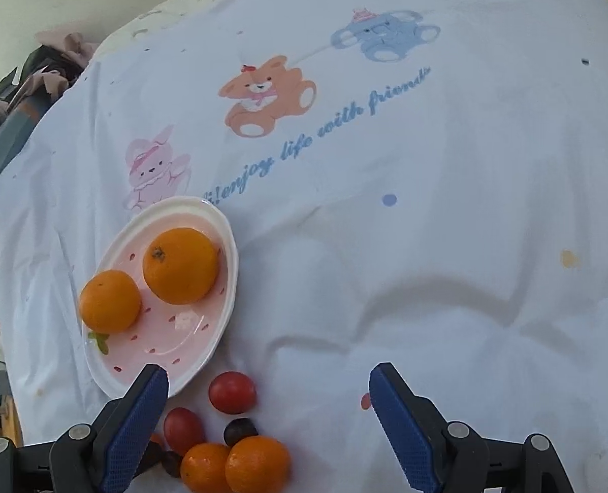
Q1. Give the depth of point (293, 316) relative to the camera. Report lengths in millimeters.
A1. It's 209 millimeters away.

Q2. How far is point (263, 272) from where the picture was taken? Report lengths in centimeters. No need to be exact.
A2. Approximately 23 centimeters.

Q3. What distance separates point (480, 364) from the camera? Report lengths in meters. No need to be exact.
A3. Roughly 0.15 meters from the viewpoint.

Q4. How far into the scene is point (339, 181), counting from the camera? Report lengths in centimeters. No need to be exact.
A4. Point (339, 181) sits about 24 centimeters away.

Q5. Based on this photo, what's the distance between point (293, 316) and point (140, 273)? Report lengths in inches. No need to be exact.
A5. Somewhere around 7 inches.

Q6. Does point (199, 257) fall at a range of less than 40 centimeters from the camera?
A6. Yes

